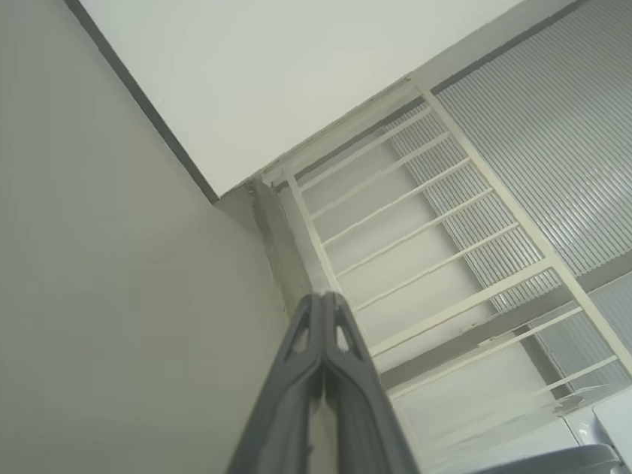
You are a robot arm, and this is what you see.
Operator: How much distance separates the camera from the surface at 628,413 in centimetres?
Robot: Roughly 40.2 cm.
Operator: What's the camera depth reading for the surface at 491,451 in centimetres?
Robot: About 46.1 cm.
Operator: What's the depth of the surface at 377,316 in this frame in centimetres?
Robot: About 126.3 cm.
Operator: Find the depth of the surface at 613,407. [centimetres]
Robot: I'd say 41.0 cm.
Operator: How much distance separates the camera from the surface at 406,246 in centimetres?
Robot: It's roughly 129.2 cm from the lens.
